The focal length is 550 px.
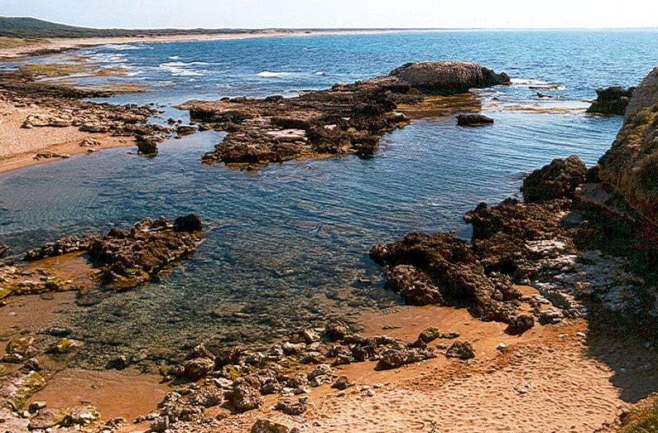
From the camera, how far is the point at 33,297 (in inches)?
736

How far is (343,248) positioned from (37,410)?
12980 mm

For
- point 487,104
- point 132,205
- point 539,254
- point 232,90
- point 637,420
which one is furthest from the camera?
point 232,90

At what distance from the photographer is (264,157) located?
37363 mm

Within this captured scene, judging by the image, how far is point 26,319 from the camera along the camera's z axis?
17.3m

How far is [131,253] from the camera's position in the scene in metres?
21.3

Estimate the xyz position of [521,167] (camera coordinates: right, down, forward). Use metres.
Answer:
(12.39, -3.15, 35.99)

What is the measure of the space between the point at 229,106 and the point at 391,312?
41.7 metres

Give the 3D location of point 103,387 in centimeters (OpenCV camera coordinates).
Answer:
(-591, 448, 1418)

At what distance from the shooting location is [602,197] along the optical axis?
24.7 metres

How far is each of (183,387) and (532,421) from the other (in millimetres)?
8548

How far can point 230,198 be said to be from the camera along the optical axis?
2966 centimetres

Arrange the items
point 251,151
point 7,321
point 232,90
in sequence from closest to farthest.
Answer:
point 7,321 < point 251,151 < point 232,90

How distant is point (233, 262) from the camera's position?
21.7 m

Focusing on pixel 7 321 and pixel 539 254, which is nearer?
pixel 7 321

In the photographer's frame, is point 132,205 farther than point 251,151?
No

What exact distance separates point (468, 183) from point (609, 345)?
58.2 feet

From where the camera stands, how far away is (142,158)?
3776 centimetres

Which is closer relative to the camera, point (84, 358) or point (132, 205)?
point (84, 358)

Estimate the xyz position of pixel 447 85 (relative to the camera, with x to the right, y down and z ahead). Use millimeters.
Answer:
(14547, -16101, 68436)

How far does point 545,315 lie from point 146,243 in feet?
50.0

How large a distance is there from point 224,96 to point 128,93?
506 inches

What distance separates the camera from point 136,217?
87.0 ft
